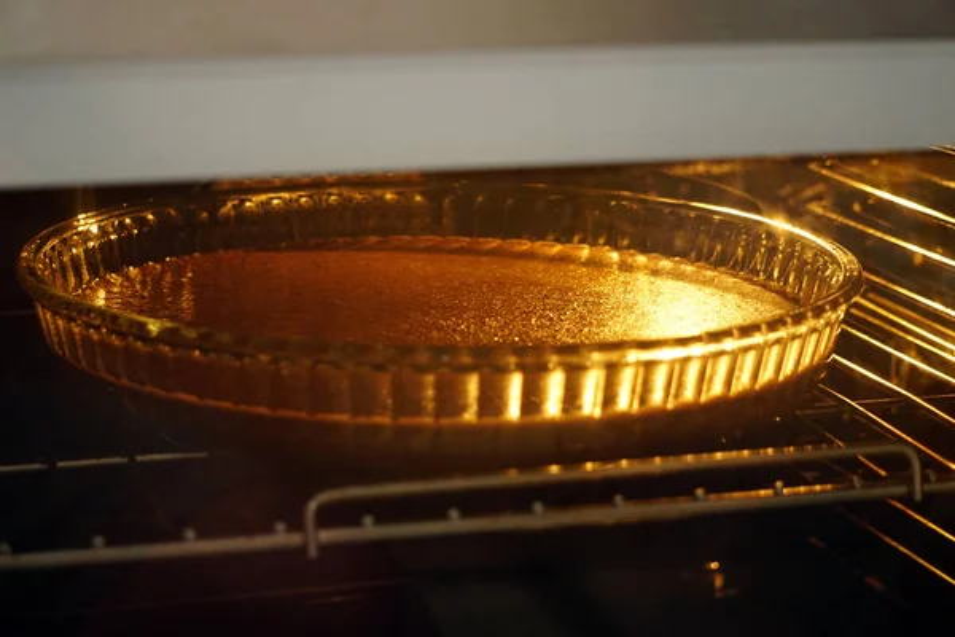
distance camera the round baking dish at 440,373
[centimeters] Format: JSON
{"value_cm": 54.1}
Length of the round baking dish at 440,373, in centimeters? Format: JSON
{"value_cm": 26.5}
